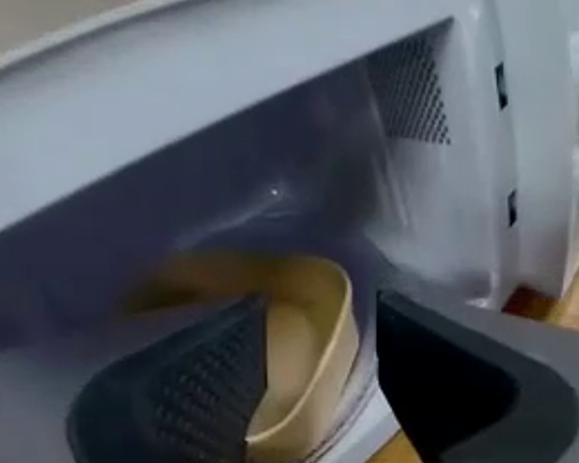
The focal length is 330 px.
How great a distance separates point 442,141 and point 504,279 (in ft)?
0.37

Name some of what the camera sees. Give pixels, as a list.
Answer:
- tan container [290, 350]

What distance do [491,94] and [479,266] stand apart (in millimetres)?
109

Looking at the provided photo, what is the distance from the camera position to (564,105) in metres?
0.13

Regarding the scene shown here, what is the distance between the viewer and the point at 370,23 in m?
0.09

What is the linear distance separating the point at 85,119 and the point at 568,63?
0.19 metres

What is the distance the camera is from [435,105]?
0.501ft

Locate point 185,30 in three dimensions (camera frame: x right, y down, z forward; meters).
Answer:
(-0.026, -0.046, 0.068)

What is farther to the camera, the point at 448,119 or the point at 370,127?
the point at 370,127

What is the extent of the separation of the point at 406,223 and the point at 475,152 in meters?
0.09

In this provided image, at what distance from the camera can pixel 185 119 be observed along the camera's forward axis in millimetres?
77

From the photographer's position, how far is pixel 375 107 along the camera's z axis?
18.8cm

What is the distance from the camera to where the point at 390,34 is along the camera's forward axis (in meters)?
0.10

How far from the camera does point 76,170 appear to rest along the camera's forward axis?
68mm

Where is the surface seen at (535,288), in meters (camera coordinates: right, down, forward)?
(0.177, 0.052, 0.217)

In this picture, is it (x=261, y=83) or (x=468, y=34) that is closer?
(x=261, y=83)

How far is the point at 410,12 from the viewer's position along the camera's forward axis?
0.317 ft

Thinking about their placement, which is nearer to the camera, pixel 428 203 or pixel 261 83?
pixel 261 83
